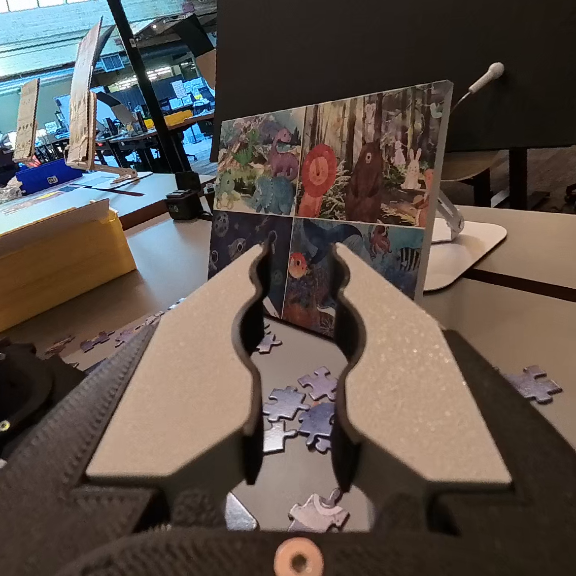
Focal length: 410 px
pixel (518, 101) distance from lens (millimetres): 287
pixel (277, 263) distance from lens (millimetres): 444
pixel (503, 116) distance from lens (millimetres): 296
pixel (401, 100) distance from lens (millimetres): 325
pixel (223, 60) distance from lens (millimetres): 537
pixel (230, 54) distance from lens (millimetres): 520
